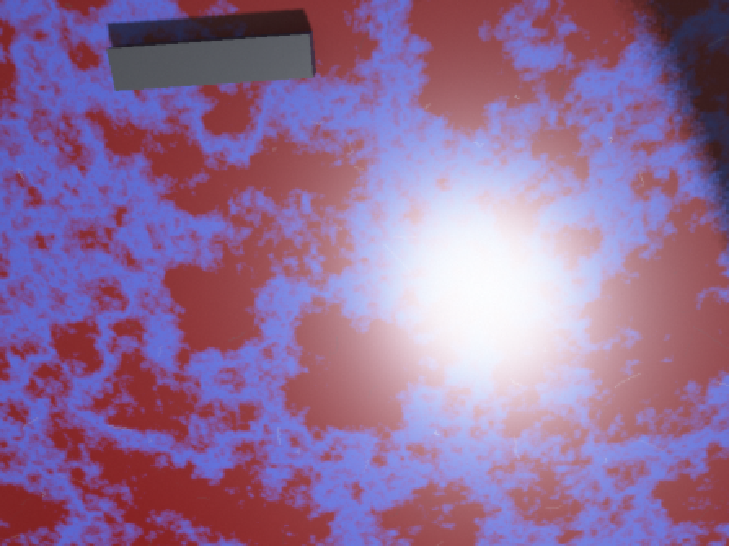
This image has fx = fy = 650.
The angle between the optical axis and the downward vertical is 25 degrees.
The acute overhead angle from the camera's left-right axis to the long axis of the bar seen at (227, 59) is 3 degrees.
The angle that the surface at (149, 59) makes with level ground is 0 degrees.
